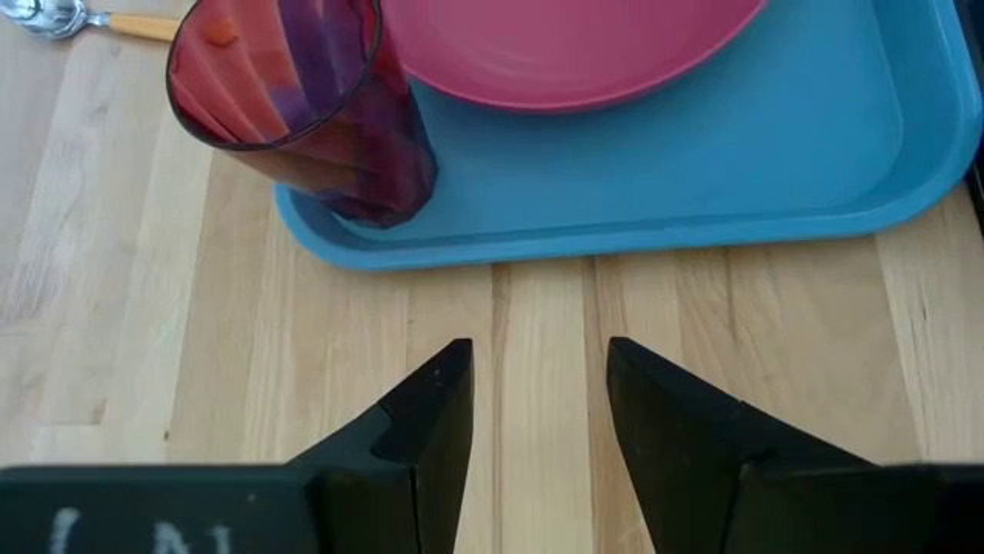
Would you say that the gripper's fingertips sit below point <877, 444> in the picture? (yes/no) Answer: no
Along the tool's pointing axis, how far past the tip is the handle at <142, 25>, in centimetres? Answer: 31.0
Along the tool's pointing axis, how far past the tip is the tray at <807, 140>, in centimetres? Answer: 16.9
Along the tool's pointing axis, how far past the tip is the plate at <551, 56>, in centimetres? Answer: 22.3
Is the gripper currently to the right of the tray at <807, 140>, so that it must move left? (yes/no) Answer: no
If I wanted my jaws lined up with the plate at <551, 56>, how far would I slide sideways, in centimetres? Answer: right 2.1
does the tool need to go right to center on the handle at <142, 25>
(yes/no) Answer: no
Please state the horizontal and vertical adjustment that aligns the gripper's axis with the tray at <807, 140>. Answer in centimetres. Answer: right 15.0, up 3.7
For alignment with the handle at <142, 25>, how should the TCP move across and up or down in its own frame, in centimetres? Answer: left 27.4, up 11.0
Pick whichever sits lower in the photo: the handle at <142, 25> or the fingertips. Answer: the fingertips
